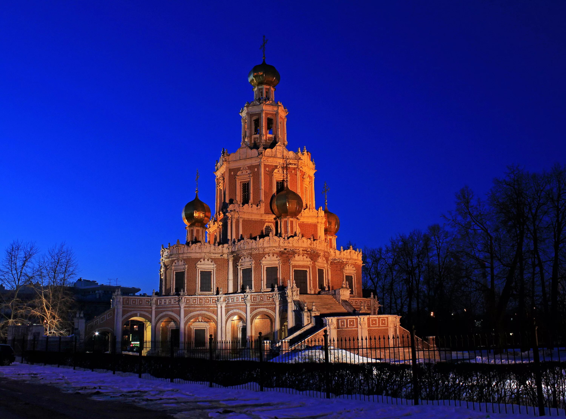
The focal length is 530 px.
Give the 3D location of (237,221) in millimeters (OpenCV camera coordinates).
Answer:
(-3766, 963, 43375)

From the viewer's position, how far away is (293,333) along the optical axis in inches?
1229

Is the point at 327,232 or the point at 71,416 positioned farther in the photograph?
the point at 327,232

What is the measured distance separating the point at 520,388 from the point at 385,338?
15981mm

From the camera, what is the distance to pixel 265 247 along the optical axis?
1560 inches

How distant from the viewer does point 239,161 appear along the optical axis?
46.1 metres

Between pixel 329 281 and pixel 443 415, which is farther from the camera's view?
pixel 329 281

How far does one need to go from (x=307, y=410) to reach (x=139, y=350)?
10865 millimetres

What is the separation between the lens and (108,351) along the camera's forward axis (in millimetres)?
34969

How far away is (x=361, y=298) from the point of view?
142 ft

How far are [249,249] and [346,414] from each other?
2851 cm

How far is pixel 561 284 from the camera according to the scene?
32.0 meters

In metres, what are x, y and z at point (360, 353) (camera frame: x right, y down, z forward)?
(4.04, 7.54, 27.61)

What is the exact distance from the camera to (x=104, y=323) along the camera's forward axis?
38156 mm

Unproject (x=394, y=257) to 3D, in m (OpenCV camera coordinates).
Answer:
(12.37, 5.32, 58.50)

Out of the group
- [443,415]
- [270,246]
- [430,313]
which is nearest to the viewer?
[443,415]

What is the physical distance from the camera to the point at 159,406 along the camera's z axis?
44.4 ft

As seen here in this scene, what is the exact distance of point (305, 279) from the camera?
39906 mm

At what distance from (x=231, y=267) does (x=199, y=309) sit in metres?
4.17

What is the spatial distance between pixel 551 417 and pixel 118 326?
32459 mm

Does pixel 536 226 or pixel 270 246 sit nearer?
pixel 536 226

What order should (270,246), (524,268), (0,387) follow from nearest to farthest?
(0,387)
(524,268)
(270,246)

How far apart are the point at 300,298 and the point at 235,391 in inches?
775
